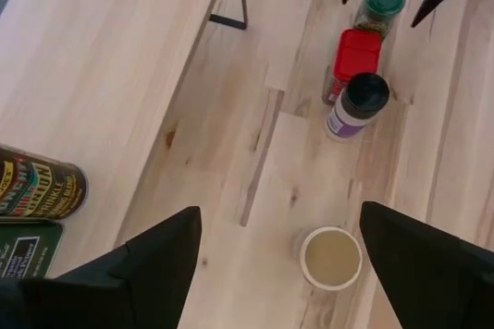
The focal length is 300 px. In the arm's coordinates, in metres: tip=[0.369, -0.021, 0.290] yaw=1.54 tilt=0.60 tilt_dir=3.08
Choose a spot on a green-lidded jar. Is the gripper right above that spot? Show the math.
Green-lidded jar: at (376, 13)
Spot straight below the gripper: (257, 238)
Offset right in the image ≈ 0.130 m
Offset up in the image ≈ 0.240 m
Image right, in the arm's axes = (cos(yaw), sin(yaw)) = (cos(1.54), sin(1.54)) = (0.031, 1.000)
Image up, in the arm's axes = (-sin(yaw), cos(yaw)) = (-1.000, 0.031)
Move = offset right × image right + offset up × image up = 0.130 × (0.031, 1.000) + 0.240 × (-1.000, 0.031) = (-0.236, 0.137) m
New position = tip + move = (0.369, -0.021) + (-0.236, 0.137) = (0.133, 0.116) m
Length of the move = √((-0.236)² + 0.137²) = 0.273 m
Lined up (within 0.02 m)? 0.273 ≥ 0.02, so no
